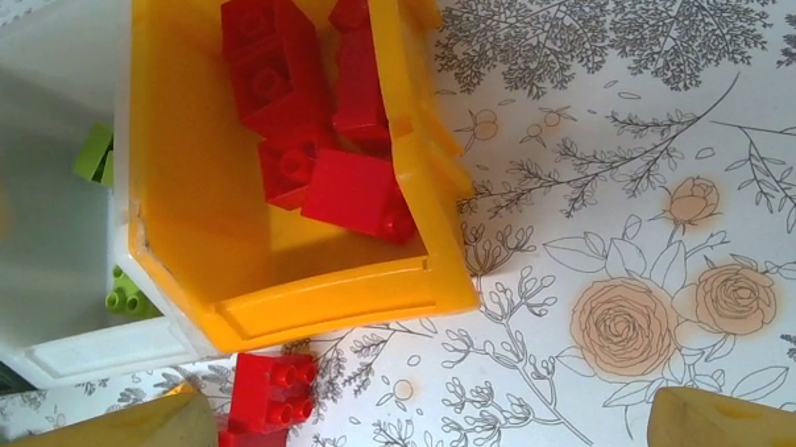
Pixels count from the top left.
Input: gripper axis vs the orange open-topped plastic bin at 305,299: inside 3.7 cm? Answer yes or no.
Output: no
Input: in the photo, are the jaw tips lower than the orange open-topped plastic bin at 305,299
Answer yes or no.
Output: yes
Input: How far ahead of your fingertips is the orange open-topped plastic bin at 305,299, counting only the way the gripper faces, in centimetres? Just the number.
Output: 10.4
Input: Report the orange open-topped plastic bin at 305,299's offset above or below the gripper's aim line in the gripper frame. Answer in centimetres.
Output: down by 4.5
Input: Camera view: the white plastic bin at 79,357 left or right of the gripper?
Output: left
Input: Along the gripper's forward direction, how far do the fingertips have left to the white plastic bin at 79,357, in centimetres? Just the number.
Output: 12.9
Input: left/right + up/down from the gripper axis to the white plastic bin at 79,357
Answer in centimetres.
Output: left by 17.0, down by 9.6
